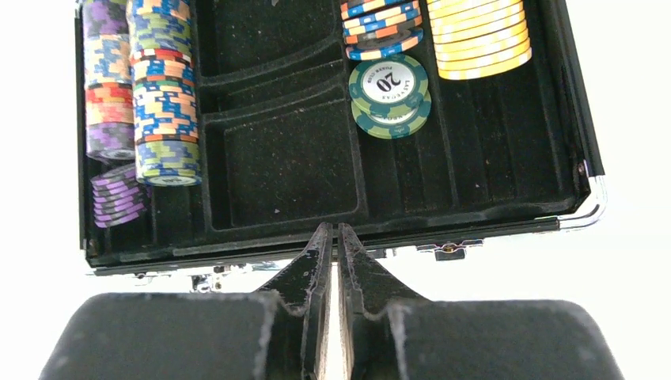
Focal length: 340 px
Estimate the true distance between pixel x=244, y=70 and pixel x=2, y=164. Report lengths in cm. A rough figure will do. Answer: 30
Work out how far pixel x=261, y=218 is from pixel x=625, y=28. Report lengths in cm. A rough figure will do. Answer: 21
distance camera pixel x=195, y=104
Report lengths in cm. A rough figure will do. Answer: 21
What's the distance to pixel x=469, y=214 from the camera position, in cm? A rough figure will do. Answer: 14
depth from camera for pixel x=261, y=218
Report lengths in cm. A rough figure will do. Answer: 21
